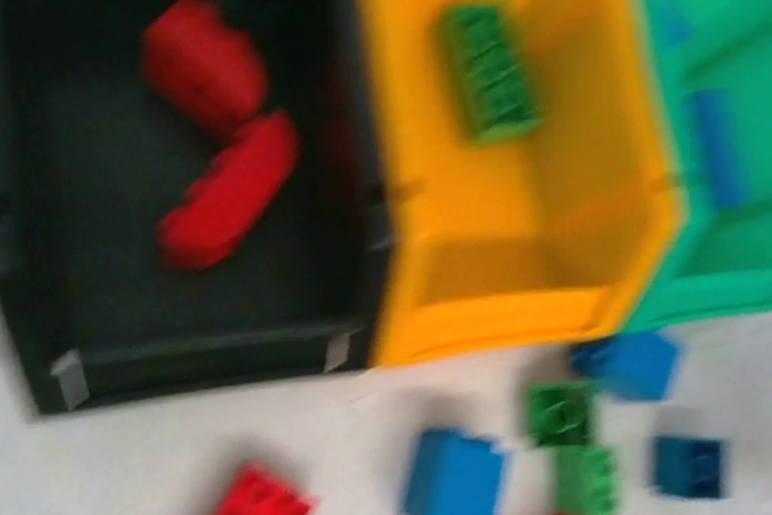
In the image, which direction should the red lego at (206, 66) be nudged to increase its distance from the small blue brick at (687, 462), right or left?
left

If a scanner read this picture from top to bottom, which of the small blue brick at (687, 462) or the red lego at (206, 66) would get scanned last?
the small blue brick

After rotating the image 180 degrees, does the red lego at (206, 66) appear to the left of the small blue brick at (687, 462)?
no

